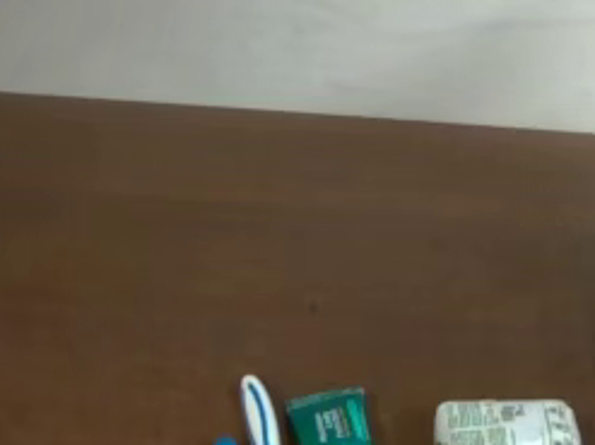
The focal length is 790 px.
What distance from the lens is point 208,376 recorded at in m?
0.37

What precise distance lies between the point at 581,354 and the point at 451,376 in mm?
70

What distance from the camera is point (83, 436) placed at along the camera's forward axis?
0.34 metres

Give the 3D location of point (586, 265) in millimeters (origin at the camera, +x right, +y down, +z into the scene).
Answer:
(170, 26, 446)

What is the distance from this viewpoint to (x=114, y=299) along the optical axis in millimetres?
418

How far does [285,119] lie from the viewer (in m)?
0.63

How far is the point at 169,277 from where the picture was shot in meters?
0.44

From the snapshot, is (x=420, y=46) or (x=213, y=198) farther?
(x=420, y=46)

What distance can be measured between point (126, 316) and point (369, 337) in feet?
0.41

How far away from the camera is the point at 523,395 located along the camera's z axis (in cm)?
35.2

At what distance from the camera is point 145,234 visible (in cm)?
47.3

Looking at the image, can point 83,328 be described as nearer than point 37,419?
No

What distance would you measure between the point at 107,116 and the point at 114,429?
345 mm

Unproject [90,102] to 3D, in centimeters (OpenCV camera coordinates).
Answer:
(-16.7, -9.8, 65.4)

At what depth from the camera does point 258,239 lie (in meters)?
0.47

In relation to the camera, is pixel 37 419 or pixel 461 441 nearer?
pixel 461 441

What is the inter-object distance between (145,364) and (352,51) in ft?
1.07

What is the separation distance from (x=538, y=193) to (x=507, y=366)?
0.616ft

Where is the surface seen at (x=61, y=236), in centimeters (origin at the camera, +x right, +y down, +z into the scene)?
(-13.7, 0.8, 47.0)

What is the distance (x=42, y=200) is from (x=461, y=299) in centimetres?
27.0

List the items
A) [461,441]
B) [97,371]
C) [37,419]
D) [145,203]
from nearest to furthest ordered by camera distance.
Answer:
[461,441], [37,419], [97,371], [145,203]

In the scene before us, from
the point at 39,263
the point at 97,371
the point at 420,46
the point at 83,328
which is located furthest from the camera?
the point at 420,46

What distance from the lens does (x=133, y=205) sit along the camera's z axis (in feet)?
1.66
